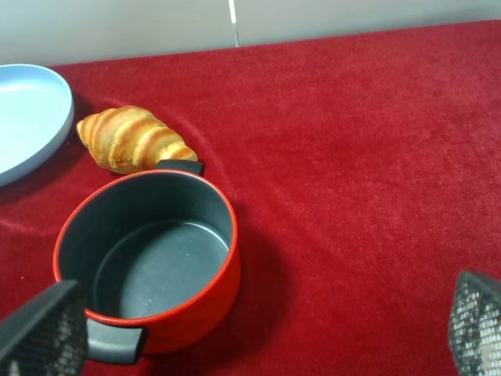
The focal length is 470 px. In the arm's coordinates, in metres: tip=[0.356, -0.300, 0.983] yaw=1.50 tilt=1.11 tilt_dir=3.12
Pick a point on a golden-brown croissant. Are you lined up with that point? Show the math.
Golden-brown croissant: pixel (134, 140)
Spot straight below the gripper: below the picture
Error right in the picture ≈ -0.120 m
Error up in the picture ≈ 0.254 m
Picture right, in the arm's axes = (cos(yaw), sin(yaw)) = (cos(1.50), sin(1.50)) = (0.071, 0.997)
Picture up, in the arm's axes = (-sin(yaw), cos(yaw)) = (-0.997, 0.071)
Move = error right * picture right + error up * picture up = -0.120 * (0.071, 0.997) + 0.254 * (-0.997, 0.071) = (-0.262, -0.102) m
Target = tip + move = (0.356, -0.300) + (-0.262, -0.102) = (0.094, -0.402) m
Distance to move = sqrt((-0.262)^2 + (-0.102)^2) = 0.281 m
Lined up (within 0.02 m)? 0.281 >= 0.02, so no
